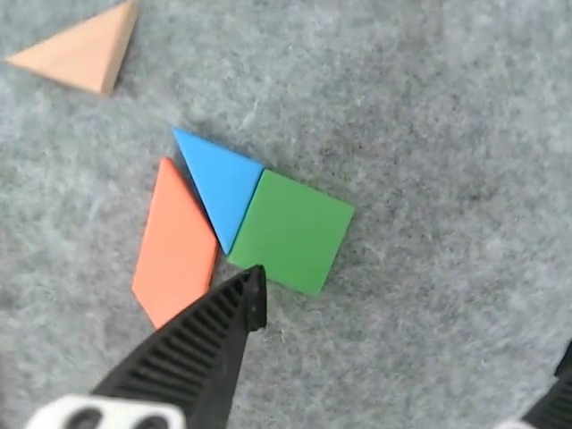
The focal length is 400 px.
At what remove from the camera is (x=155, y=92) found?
14.8 cm

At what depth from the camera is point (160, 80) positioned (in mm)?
148

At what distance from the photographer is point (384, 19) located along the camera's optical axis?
0.499 ft

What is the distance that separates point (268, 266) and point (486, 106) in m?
0.10

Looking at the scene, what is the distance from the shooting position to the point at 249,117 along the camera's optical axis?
0.15m

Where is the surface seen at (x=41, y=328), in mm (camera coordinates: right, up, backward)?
(-93, -42, -149)

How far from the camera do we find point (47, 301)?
0.15m

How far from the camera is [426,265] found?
157 millimetres

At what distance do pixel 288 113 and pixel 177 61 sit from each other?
0.146 feet

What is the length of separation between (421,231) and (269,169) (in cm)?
6.3

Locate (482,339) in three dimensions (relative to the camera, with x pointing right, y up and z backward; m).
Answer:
(0.074, -0.049, -0.159)

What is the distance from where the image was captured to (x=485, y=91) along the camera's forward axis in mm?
155

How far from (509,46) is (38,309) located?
0.20 meters

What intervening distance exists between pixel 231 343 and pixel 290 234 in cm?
5.2

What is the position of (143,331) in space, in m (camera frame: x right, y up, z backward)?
(-0.056, -0.043, -0.151)

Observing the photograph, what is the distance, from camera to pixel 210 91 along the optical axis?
14.9 centimetres

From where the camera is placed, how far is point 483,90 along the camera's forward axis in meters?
0.15
